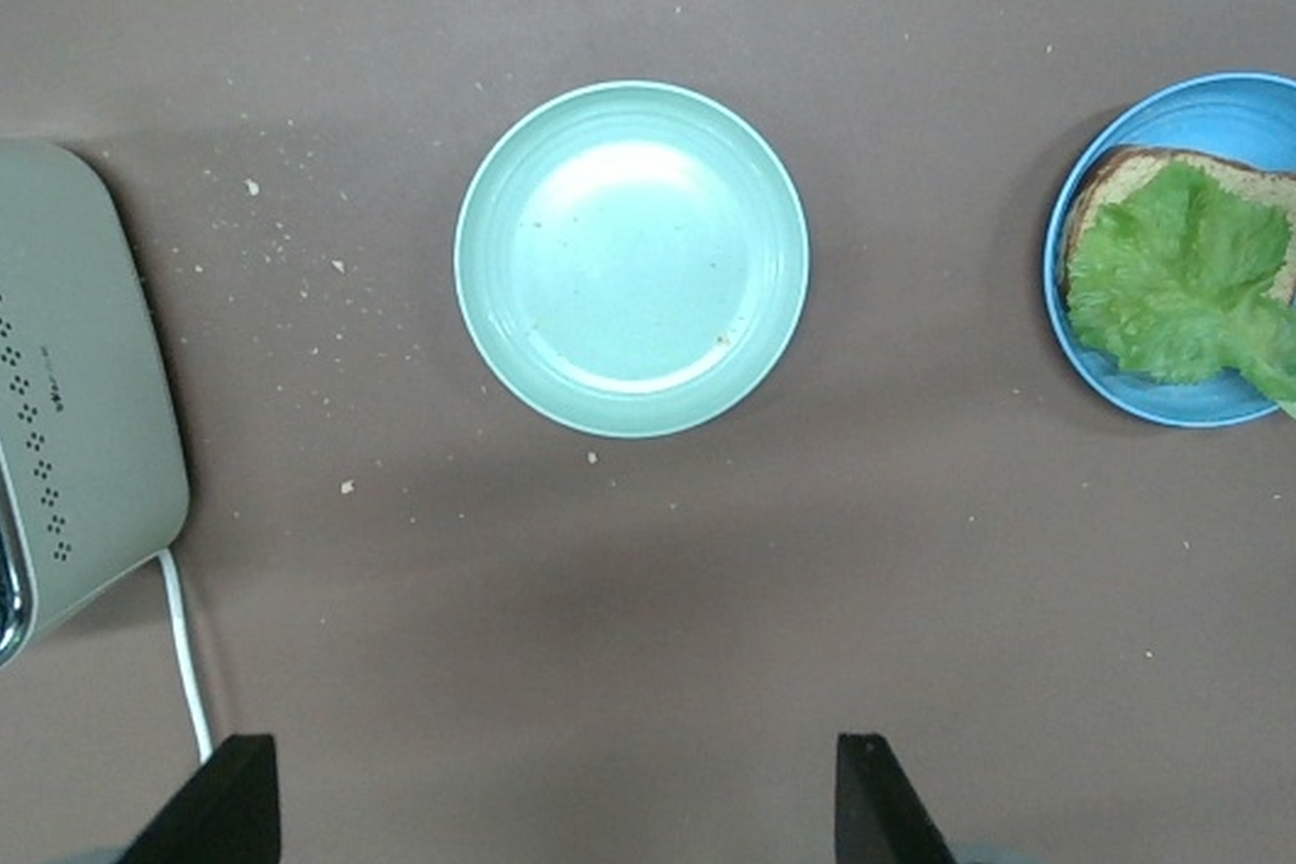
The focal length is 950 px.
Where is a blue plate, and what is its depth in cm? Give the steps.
Pixel: (630, 237)
Endpoints: (455, 259), (806, 259)
Apparent size = 806 - 455 = 351 px
True size ≈ 19.8 cm
Depth = focal length × true size / apparent size = 950 × 19.8 / 351 = 53.6 cm
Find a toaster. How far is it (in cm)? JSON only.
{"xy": [8, 457], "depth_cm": 40.1}
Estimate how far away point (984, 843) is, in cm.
61.9
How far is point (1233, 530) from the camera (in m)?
0.58
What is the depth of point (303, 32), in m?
0.53
